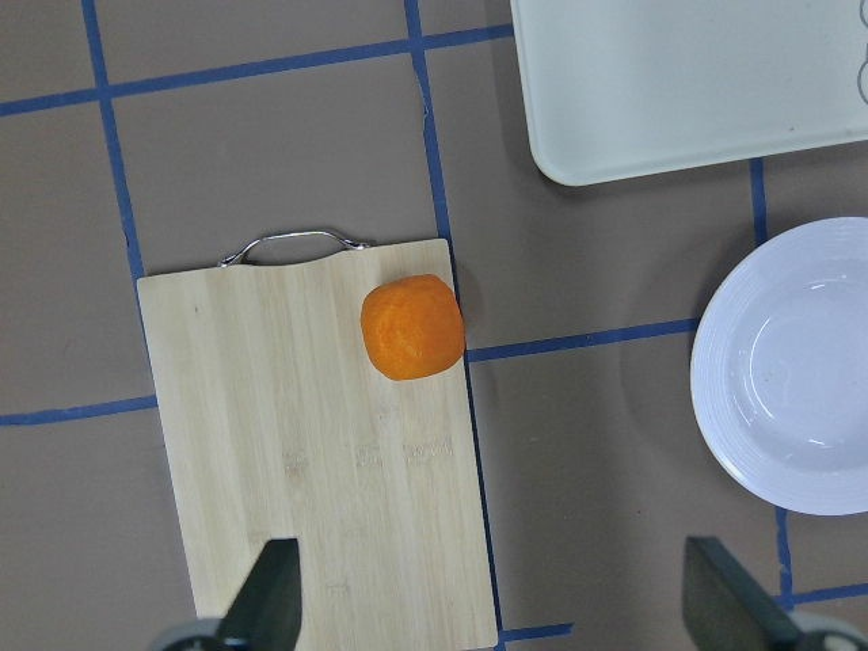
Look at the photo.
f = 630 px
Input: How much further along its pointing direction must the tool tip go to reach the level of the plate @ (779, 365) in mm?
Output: 327
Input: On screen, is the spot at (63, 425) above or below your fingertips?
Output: above
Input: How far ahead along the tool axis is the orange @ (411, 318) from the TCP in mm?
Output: 255
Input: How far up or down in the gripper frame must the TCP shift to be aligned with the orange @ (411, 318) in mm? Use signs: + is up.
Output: +35
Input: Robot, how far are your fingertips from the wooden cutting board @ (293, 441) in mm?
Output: 356
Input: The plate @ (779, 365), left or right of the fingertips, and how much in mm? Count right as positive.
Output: +248
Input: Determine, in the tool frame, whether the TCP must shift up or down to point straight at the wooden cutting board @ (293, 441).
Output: down
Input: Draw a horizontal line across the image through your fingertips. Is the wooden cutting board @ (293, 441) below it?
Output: no
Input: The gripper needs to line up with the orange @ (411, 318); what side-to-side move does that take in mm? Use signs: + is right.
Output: -31
